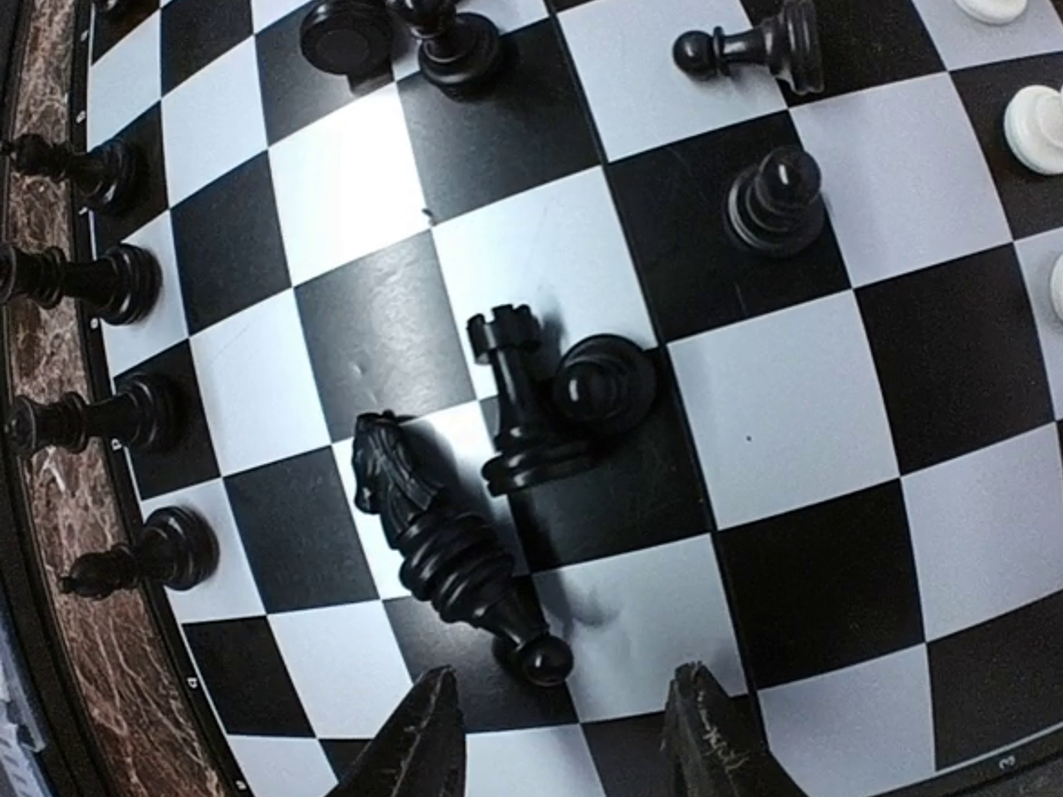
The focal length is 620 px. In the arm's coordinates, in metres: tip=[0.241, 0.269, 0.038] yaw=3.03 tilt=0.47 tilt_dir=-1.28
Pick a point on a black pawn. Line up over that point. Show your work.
Black pawn: at (783, 42)
Where the gripper would land: (576, 668)
Offset right in the image: about 0.036 m
Offset up in the image: about 0.103 m
Image right, in the arm's axes = (cos(yaw), sin(yaw)) = (cos(3.03), sin(3.03)) = (-0.994, 0.111)
Image up, in the arm's axes = (-sin(yaw), cos(yaw)) = (-0.111, -0.994)
Move = offset right * image right + offset up * image up = 0.036 * (-0.994, 0.111) + 0.103 * (-0.111, -0.994) = (-0.047, -0.098) m
Goal = tip + move = (0.241, 0.269) + (-0.047, -0.098) = (0.194, 0.171) m
Length of the move = sqrt((-0.047)^2 + (-0.098)^2) = 0.109 m
Already lined up (within 0.02 m)? 0.109 >= 0.02, so no
